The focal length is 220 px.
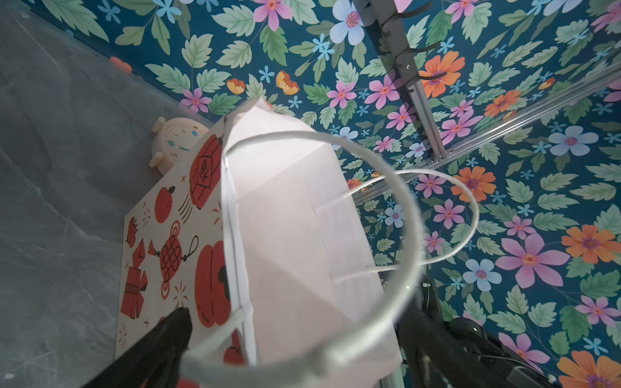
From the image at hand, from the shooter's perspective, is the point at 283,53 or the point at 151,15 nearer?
the point at 151,15

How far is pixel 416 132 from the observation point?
0.686m

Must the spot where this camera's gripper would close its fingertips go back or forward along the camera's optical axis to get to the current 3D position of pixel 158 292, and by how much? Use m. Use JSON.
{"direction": "forward", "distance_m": 0.106}

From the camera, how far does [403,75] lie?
467 millimetres

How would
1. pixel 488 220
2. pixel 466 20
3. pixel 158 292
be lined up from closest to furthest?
pixel 158 292, pixel 466 20, pixel 488 220

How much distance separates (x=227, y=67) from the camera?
1.434 feet

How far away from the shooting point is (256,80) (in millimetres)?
467

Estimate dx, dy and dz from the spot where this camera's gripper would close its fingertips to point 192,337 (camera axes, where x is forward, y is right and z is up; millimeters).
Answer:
(63, -76, -45)

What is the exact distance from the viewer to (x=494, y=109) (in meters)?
0.646

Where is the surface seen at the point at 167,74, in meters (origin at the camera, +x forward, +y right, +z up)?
(0.425, -0.256, 0.224)

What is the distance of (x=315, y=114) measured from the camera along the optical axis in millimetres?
567

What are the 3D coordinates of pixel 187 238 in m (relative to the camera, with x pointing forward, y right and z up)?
(0.185, -0.095, -0.033)

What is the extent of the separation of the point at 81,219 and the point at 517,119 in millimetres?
1063

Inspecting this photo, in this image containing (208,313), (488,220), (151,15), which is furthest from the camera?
(488,220)

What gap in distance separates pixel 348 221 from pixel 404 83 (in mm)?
414

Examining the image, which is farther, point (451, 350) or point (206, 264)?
point (206, 264)

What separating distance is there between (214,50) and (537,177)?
0.905m

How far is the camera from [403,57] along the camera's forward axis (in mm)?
431

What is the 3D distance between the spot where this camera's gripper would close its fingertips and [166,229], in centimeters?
17.6

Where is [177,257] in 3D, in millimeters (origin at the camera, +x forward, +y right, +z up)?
(191, -106, -50)

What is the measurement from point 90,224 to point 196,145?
189mm

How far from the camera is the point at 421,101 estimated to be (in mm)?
538

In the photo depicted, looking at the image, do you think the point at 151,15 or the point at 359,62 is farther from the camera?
the point at 359,62

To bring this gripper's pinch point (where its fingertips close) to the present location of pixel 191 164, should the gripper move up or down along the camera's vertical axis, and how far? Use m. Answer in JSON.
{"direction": "up", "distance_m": 0.079}

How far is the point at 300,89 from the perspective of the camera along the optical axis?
0.504 metres

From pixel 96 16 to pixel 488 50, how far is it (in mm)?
761

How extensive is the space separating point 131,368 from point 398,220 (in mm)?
896
